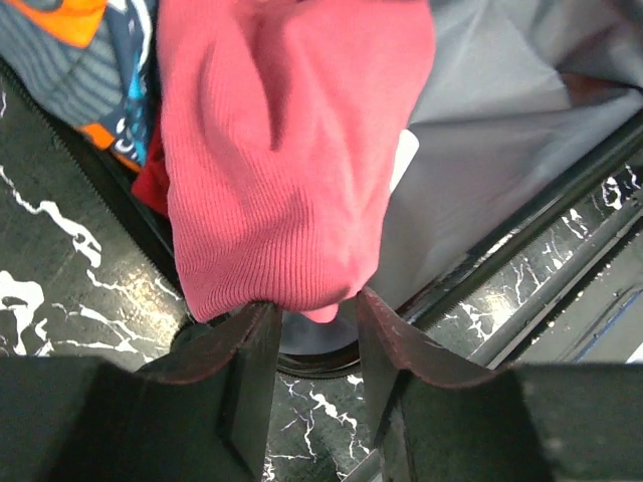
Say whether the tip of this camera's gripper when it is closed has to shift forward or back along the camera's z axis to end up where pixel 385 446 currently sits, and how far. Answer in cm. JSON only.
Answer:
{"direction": "back", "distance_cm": 4.3}

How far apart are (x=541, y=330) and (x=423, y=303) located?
0.26m

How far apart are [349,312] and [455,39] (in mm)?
235

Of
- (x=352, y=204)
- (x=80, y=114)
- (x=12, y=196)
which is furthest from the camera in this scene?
(x=12, y=196)

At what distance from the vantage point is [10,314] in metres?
0.25

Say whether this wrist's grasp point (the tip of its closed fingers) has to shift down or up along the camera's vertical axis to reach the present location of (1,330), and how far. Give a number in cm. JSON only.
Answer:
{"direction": "down", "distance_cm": 3.7}

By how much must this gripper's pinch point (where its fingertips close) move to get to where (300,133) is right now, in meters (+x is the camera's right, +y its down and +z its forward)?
(-0.007, -0.063, 0.004)

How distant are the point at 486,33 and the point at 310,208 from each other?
0.28 metres

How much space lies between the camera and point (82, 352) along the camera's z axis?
26.9 cm

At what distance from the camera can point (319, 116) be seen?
0.16 meters

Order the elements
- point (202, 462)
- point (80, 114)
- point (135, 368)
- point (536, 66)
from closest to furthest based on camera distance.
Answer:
1. point (202, 462)
2. point (80, 114)
3. point (135, 368)
4. point (536, 66)

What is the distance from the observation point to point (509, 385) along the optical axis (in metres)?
0.04

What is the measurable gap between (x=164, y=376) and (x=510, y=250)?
221 millimetres

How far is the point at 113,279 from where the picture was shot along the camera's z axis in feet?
0.89

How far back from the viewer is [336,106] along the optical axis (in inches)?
6.91

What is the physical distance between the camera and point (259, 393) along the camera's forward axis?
12.1 centimetres

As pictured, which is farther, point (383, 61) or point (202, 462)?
point (383, 61)

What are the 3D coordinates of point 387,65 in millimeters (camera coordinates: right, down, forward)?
(31, -86, 186)

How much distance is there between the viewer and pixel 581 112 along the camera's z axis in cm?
28.8

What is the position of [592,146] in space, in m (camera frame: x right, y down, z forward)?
(0.190, -0.070, 0.273)

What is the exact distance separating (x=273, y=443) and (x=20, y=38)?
31.3 centimetres

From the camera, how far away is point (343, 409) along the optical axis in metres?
0.34

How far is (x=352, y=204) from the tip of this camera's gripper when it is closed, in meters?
0.05

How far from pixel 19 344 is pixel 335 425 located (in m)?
0.25

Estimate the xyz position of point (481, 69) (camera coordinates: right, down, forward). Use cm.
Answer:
(13.2, -14.5, 32.3)

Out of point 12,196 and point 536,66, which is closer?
point 12,196
